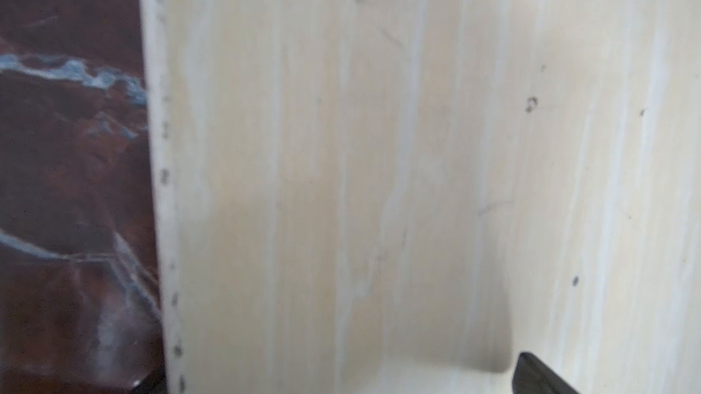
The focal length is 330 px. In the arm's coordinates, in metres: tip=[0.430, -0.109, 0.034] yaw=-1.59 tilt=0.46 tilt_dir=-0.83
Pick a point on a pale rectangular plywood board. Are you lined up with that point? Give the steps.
Pale rectangular plywood board: at (491, 97)
Spot straight below the gripper: (352, 370)
Error right in the image ≈ 0.036 m
Error up in the image ≈ 0.072 m
Image right, in the arm's axes = (cos(yaw), sin(yaw)) = (cos(-1.59), sin(-1.59)) = (-0.019, -1.000)
Image up, in the arm's axes = (-sin(yaw), cos(yaw)) = (1.000, -0.019)
Move = error right · image right + error up · image up = 0.036 · (-0.019, -1.000) + 0.072 · (1.000, -0.019) = (0.071, -0.037) m
New position = tip + move = (0.430, -0.109) + (0.071, -0.037) = (0.501, -0.146) m
Distance to move = √(0.071² + (-0.037)²) = 0.080 m
Lined up (within 0.02 m)? 0.080 ≥ 0.02, so no
